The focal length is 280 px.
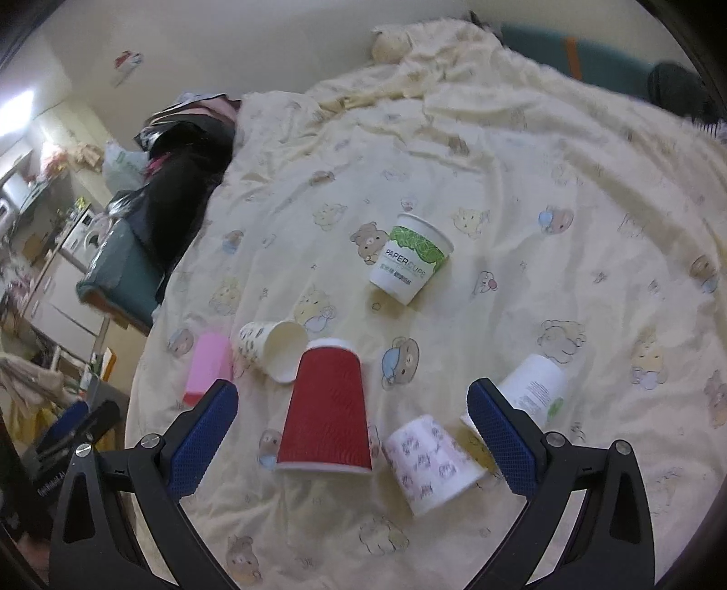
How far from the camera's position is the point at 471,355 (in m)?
0.247

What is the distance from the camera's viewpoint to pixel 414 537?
0.177 m

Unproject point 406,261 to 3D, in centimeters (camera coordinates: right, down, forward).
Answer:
(4.3, -3.3, 27.5)

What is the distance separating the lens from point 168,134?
71.2cm

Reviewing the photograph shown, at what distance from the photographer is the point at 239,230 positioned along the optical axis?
477 mm

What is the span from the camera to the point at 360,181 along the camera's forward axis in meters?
0.467

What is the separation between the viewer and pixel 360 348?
29.8 cm

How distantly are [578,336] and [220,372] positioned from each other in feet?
1.324

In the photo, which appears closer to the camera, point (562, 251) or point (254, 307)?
point (562, 251)

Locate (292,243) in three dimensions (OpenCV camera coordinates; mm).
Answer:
(-111, -82, 429)

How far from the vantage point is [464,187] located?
0.377 meters

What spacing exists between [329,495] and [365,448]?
7.9cm

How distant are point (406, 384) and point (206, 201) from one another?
0.820 meters

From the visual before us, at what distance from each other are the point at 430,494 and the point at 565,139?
55.1cm

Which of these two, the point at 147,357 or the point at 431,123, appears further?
the point at 431,123

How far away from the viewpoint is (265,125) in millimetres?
750

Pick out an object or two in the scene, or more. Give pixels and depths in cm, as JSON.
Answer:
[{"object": "pink cup", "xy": [207, 370], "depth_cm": 29.7}, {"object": "green-banded cup", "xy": [411, 259], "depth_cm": 27.4}, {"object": "white cup", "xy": [529, 390], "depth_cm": 17.2}, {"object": "pink-print cup", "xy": [429, 458], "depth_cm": 17.6}, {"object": "red cup", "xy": [328, 415], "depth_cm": 21.1}, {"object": "patterned cup", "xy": [272, 349], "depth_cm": 27.6}]

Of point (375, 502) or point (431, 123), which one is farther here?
point (431, 123)
